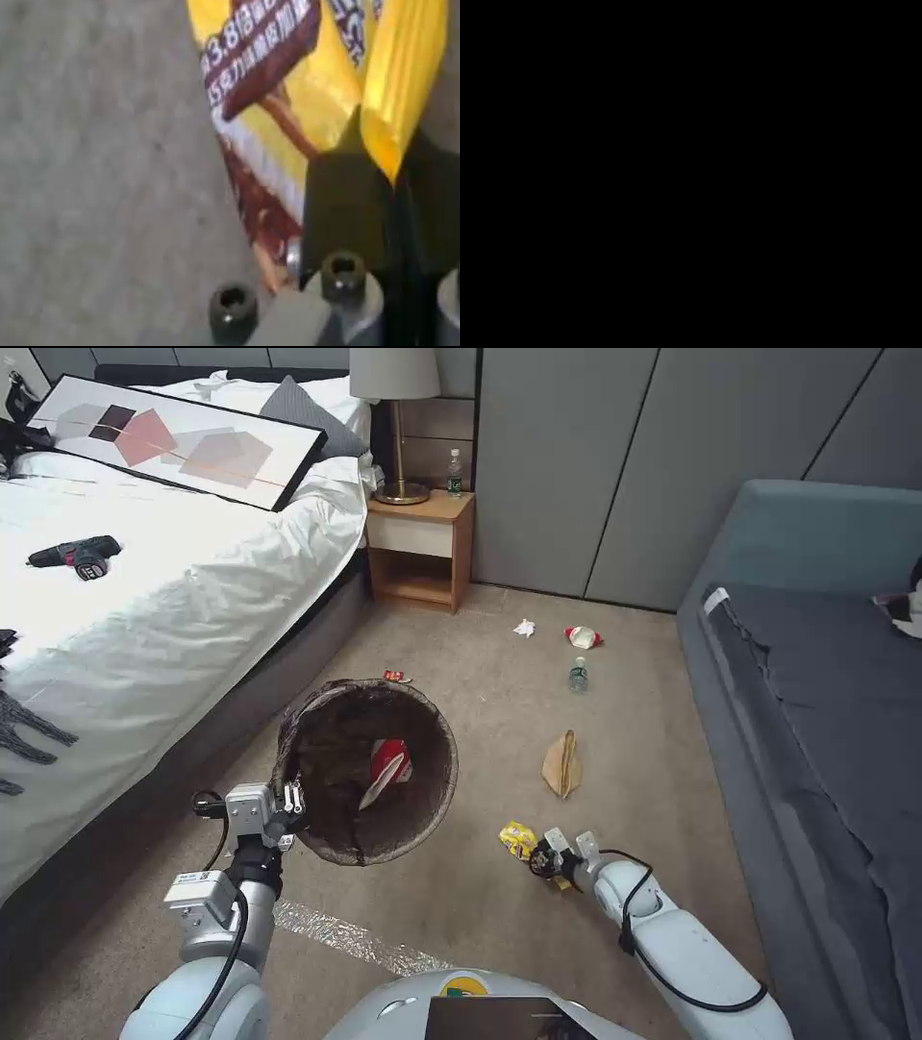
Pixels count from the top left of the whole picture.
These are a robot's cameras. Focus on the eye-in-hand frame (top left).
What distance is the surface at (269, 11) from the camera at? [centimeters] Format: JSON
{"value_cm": 12.2}
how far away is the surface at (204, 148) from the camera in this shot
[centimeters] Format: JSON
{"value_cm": 13.7}
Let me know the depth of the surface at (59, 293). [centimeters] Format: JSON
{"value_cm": 14.2}
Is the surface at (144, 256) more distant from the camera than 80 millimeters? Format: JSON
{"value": true}
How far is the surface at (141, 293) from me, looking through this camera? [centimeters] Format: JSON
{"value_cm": 13.7}
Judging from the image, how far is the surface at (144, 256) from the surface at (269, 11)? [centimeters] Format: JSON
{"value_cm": 5.4}
